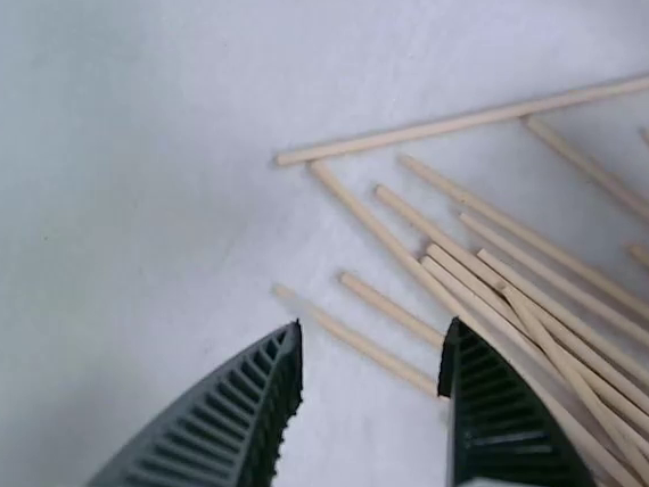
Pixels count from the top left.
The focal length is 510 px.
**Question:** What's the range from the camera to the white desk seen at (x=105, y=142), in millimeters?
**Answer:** Approximately 234 mm

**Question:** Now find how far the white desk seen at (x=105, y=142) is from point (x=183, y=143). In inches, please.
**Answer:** Approximately 1.4 in

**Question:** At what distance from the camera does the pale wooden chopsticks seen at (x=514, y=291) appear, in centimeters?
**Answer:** Approximately 20.6 cm

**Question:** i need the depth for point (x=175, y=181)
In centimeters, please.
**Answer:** Approximately 22.8 cm

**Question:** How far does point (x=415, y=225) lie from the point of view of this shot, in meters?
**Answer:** Approximately 0.215 m

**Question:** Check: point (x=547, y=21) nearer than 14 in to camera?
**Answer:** Yes

